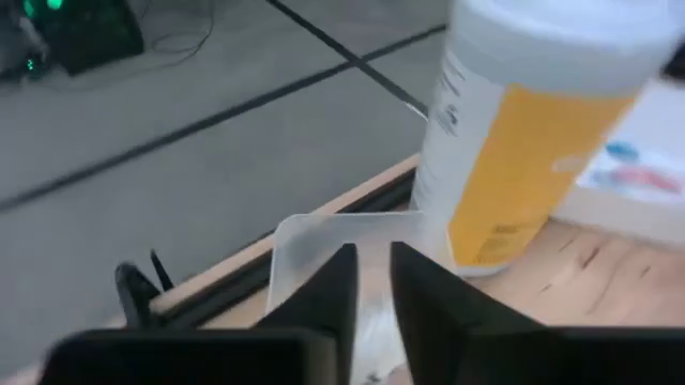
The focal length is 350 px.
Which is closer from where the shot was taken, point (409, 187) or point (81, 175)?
point (409, 187)

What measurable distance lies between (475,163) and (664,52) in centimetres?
9.5

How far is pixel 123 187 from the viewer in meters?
1.516

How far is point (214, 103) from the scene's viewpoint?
1.903m

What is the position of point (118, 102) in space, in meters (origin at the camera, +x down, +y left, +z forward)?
(-0.529, 1.279, 1.933)

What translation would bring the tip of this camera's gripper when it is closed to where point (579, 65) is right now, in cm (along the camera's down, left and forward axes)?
(-7.6, -9.2, 3.9)

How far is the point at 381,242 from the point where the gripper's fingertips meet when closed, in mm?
186

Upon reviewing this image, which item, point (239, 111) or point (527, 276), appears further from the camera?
point (239, 111)

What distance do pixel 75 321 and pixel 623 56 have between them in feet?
4.923

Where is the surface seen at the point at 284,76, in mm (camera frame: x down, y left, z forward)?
(-717, 366, 2075)

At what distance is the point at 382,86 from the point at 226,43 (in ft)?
3.779

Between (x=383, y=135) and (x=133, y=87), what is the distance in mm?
1513

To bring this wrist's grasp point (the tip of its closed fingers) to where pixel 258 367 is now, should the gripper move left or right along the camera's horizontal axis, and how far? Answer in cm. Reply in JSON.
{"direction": "left", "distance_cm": 1.9}

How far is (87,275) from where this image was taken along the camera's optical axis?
1.249m

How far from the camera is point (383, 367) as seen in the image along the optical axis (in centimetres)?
26.2

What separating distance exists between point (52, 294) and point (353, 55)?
1.960 metres

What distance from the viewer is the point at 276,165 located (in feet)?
5.214

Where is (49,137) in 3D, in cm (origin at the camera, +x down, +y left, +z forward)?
(-29.9, 150.6, 174.5)

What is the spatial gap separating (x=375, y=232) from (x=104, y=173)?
1.721 meters

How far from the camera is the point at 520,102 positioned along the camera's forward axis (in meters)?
0.168

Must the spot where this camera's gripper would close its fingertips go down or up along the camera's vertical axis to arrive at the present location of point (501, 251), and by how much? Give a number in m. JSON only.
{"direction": "down", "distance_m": 0.024}

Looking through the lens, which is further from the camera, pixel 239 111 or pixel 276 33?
pixel 276 33

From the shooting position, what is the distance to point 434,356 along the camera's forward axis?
6.9 centimetres

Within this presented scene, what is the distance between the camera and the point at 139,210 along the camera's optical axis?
1436mm

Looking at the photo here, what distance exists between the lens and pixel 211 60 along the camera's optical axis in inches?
86.62

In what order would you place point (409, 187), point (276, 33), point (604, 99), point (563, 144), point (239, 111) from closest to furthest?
point (604, 99), point (563, 144), point (409, 187), point (239, 111), point (276, 33)

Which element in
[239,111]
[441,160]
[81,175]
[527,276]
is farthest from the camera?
[239,111]
